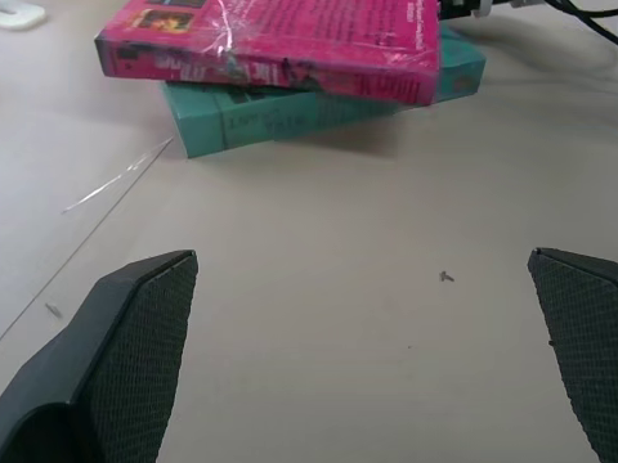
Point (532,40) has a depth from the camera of 50 centimetres.
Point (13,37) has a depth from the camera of 49 centimetres.
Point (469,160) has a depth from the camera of 37 centimetres.
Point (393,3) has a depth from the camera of 40 centimetres.
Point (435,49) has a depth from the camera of 35 centimetres.
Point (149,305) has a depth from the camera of 8 centimetres.
